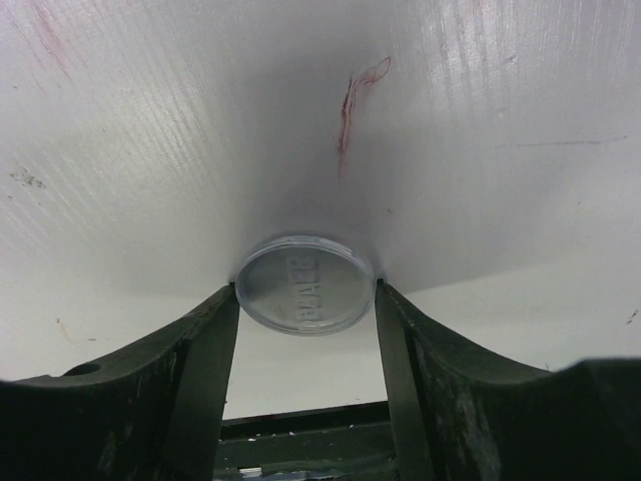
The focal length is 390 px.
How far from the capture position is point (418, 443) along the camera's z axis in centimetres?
8.7

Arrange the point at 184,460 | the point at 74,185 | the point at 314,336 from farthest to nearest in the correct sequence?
the point at 314,336
the point at 74,185
the point at 184,460

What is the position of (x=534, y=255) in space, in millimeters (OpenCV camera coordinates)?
(74, 4, 137)

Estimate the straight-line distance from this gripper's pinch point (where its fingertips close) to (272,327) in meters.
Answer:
0.023

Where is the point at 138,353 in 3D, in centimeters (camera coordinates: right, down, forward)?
(-4.1, 2.4, 8.6)

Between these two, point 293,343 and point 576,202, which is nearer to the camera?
point 576,202

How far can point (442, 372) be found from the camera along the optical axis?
70mm

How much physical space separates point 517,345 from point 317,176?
12.1cm

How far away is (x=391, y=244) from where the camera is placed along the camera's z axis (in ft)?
0.440

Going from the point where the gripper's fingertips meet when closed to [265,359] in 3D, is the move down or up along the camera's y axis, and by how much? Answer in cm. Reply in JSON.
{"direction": "down", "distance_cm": 3.4}

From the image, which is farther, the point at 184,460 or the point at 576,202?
the point at 576,202

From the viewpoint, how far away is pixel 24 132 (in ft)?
0.354

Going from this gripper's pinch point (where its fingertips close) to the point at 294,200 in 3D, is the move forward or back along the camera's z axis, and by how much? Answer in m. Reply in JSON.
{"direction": "back", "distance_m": 0.026}

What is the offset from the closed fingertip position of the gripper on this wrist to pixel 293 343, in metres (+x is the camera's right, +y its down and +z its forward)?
(-0.007, 0.024, 0.023)

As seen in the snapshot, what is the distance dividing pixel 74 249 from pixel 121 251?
0.054 ft

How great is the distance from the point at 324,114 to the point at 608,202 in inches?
3.68

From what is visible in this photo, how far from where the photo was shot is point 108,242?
0.134 m

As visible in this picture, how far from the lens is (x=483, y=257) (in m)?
0.138

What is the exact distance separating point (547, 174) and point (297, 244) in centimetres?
7.9

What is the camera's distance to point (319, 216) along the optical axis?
0.127 metres

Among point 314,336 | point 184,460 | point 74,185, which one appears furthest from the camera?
point 314,336

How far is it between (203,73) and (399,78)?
49 millimetres

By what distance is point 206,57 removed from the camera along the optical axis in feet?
0.312

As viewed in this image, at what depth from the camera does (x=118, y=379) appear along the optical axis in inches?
2.59

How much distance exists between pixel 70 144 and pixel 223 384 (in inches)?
3.29

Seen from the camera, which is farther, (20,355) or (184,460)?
(20,355)

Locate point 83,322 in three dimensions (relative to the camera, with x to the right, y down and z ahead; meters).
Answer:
(-0.100, 0.033, 0.163)
